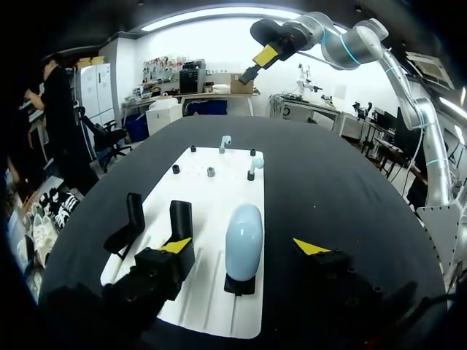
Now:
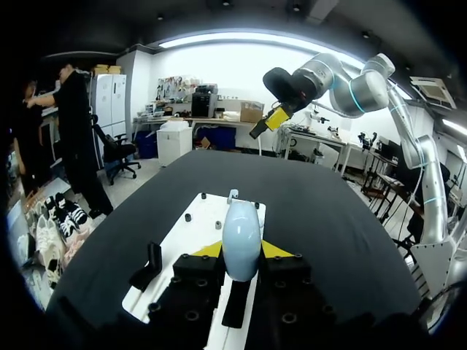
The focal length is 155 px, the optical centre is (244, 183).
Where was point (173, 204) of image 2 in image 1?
[160, 161]
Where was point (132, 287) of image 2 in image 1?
[112, 255]
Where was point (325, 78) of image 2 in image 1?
[315, 30]
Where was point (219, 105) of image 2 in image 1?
[208, 79]
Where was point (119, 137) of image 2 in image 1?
[108, 124]
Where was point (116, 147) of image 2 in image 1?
[106, 134]
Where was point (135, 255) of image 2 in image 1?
[117, 218]
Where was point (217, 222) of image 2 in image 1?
[210, 169]
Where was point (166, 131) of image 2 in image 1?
[156, 110]
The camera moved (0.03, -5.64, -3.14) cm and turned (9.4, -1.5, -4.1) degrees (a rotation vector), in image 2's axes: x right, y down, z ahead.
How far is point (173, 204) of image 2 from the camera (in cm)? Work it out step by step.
In image 1: (160, 161)
Lens distortion: too large to triangulate
Depth ~ 32.0 cm
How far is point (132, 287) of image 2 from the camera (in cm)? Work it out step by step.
In image 1: (112, 255)
Lens distortion: too large to triangulate
Depth ~ 13.0 cm
